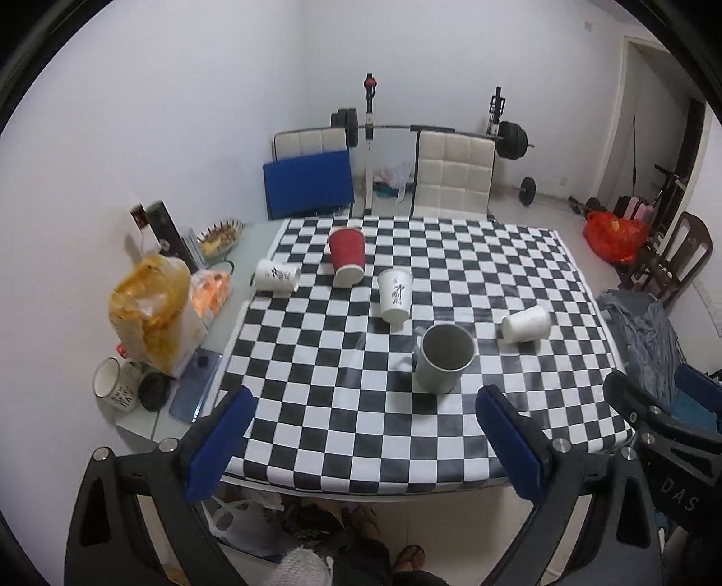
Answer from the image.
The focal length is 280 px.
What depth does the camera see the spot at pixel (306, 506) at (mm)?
Looks like 823 millimeters.

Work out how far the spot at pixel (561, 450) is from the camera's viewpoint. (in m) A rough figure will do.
0.06 meters from the camera.

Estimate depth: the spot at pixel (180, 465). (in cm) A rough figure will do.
Close to 6 centimeters.

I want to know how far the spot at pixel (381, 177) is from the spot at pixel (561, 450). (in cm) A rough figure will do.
Around 255 centimeters, point to point.

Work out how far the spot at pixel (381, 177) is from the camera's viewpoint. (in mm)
That's 2310 millimeters.

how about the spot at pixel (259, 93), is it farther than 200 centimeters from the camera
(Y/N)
N

